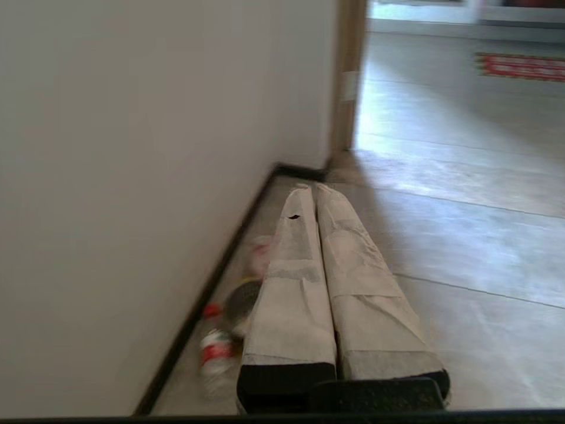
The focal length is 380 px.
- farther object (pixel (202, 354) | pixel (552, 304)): pixel (552, 304)
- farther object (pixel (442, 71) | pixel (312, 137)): pixel (442, 71)
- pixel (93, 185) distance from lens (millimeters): 515
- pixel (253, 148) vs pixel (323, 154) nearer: pixel (253, 148)
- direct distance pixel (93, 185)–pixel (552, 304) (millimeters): 1050
